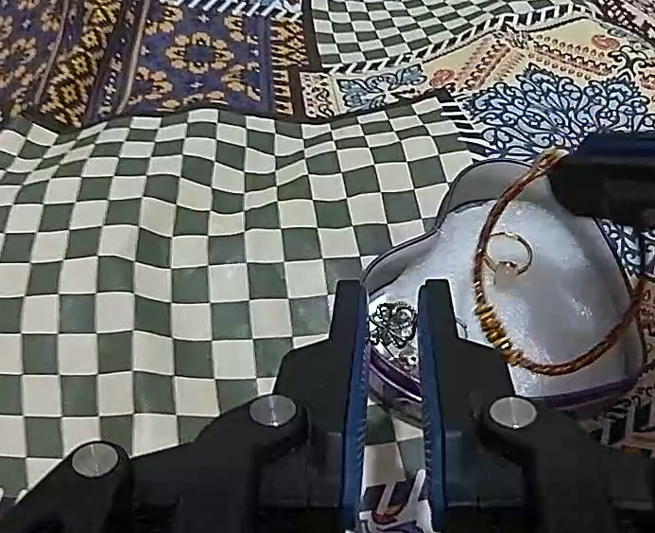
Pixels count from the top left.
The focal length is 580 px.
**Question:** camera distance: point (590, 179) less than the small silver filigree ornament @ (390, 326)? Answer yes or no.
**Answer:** yes

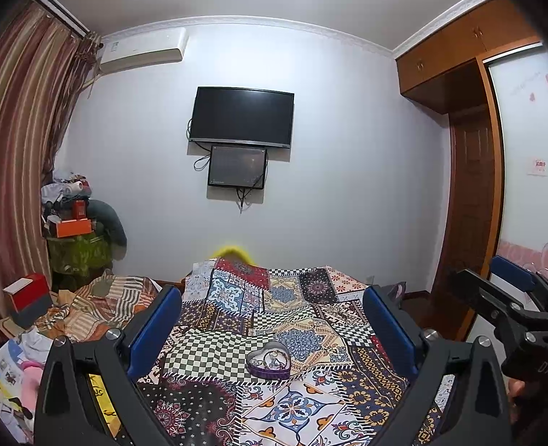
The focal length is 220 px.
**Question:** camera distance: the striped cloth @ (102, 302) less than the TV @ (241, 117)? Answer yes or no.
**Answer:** yes

